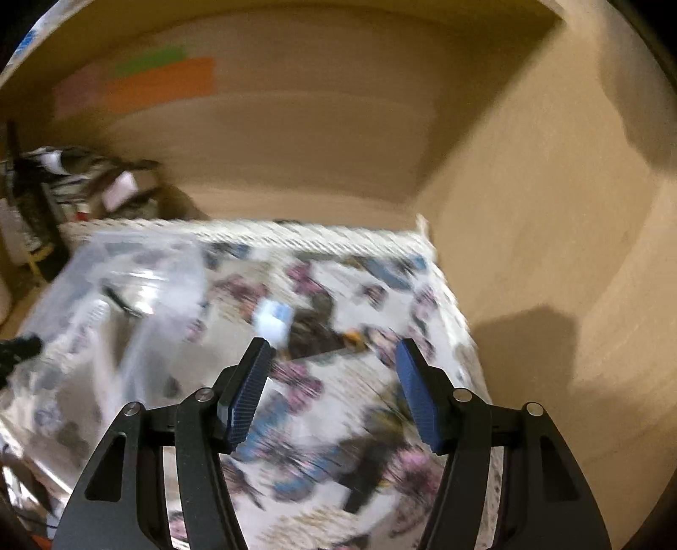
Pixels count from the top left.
**So how much further back is point column 140, row 174 than point column 483, row 215, then?**
8.5 cm

**Can you measure point column 472, row 263 to the box near column 127, row 287?**
40.1 cm

**I'm trying to tell which is farther from the camera, point column 275, row 108 or point column 472, row 263.**
Point column 275, row 108

**In terms of distance to the camera, which is greater: point column 250, row 383 or the box near column 127, row 287?**
The box near column 127, row 287

**Tell me the distance from the viewpoint to point column 286, row 290.**
29.3 cm

**Give the 3D distance separating point column 250, row 383 and point column 140, row 174.**
39.5 cm

**What's the 3D distance point column 483, row 215 to point column 397, row 453?**
22.5 cm

**Guess how far point column 397, row 453 is from the lens.**
17.4 cm

